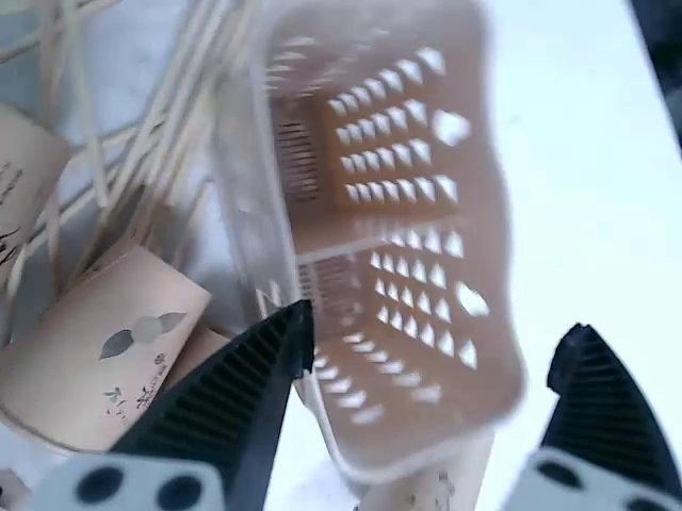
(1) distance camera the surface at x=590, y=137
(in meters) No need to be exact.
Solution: About 0.37 meters.
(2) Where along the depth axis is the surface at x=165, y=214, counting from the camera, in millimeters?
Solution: The depth is 270 millimeters.
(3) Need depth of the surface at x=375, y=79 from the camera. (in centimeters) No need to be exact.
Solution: 23 centimeters or so.
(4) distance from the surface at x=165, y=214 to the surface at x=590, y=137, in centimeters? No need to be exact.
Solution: 31 centimeters
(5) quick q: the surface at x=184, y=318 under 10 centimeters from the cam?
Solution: No.
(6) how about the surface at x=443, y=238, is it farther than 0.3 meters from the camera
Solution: No.
